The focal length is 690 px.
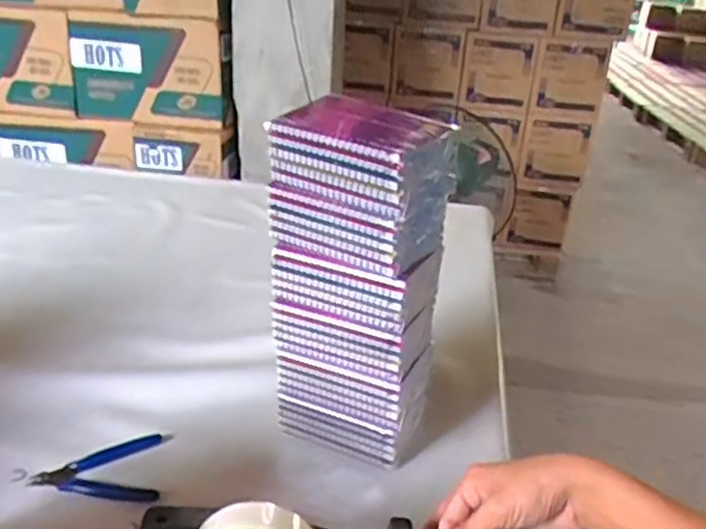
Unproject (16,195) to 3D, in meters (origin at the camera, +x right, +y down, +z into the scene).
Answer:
(-0.610, -0.125, 1.245)

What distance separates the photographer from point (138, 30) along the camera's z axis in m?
1.717

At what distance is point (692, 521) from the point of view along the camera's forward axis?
41.6 cm

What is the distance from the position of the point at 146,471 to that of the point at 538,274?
7.495 ft

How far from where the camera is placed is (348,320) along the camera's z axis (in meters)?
0.604

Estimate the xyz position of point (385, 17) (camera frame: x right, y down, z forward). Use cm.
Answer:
(11.3, -84.8, 235.5)

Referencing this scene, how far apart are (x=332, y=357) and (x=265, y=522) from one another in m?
0.194

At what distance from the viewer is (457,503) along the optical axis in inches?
19.59

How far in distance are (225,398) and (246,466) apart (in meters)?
0.098

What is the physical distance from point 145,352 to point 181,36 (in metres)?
1.130

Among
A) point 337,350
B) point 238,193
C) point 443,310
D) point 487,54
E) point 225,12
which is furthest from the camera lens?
point 487,54

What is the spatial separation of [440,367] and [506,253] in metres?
1.894

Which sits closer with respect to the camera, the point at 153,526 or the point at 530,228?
the point at 153,526

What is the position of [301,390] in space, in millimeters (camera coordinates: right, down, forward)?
(-50, 122, 664)

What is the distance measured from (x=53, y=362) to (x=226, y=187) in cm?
55.0

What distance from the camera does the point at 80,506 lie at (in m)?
0.607

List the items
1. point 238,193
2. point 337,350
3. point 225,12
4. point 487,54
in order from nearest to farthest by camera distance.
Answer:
1. point 337,350
2. point 238,193
3. point 225,12
4. point 487,54

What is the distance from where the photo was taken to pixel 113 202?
120.6 cm

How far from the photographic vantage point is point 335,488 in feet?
2.110

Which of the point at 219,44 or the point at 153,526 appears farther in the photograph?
the point at 219,44

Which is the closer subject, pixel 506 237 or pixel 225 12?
pixel 225 12

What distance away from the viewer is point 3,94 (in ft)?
5.942

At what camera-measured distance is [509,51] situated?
2393 millimetres
